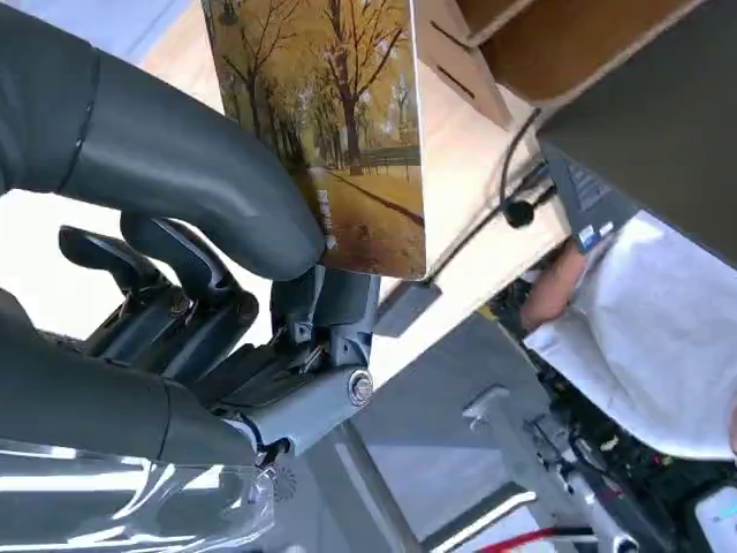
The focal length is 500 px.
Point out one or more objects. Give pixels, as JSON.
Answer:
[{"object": "card", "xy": [334, 127]}]

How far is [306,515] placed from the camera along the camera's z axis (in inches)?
54.63

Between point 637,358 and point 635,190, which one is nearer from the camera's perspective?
point 635,190

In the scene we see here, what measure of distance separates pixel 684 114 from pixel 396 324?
28.8cm

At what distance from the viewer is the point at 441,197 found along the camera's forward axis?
423 millimetres

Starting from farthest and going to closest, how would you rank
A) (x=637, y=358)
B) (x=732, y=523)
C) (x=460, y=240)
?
(x=732, y=523)
(x=637, y=358)
(x=460, y=240)

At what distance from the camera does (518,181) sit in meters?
0.457

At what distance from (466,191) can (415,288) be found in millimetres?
104

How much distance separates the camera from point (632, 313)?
0.866m

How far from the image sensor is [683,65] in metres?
0.355

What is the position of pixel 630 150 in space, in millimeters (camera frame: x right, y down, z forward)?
(172, -83, 344)

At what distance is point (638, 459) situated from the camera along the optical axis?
1797mm

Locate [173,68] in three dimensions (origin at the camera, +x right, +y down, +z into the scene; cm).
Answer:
(-9.4, -10.0, 23.1)

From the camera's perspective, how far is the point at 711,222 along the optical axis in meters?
0.287

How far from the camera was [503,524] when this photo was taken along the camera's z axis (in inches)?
207.24

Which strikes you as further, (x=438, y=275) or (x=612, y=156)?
(x=438, y=275)

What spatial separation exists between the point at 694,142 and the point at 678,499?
179.7 centimetres

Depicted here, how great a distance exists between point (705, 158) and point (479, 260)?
24.4 cm
